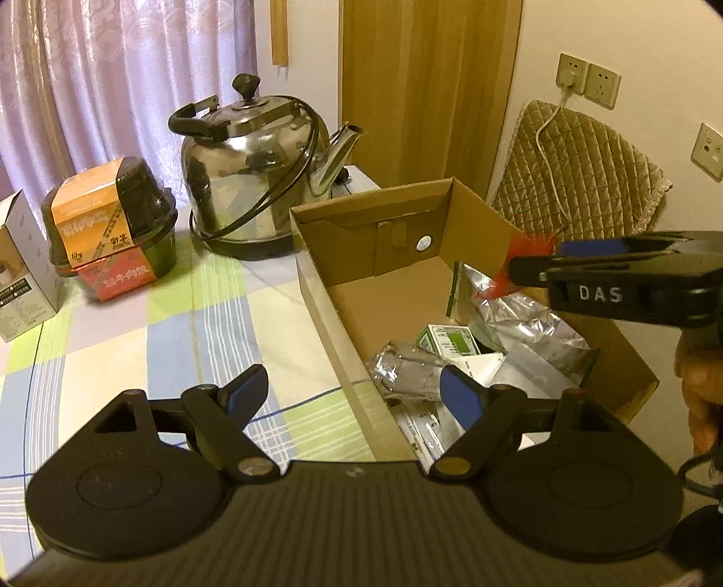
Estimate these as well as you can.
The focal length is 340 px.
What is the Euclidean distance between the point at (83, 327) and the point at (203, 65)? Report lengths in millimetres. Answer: 1163 mm
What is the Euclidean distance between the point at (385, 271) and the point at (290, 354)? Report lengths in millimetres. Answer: 176 mm
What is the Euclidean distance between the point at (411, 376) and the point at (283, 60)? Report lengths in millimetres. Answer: 926 mm
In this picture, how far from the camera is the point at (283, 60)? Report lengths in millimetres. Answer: 781 mm
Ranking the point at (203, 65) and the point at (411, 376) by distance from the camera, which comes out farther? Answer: the point at (203, 65)
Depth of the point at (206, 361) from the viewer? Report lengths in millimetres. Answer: 357 mm
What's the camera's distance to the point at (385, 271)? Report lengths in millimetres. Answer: 462 mm
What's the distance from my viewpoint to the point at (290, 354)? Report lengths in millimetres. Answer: 371 mm
